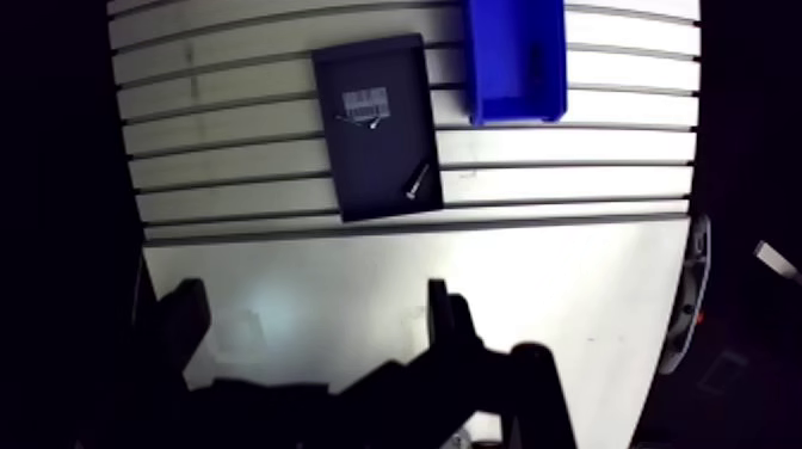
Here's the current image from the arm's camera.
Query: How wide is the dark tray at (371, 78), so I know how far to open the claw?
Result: Approximately 12.8 cm
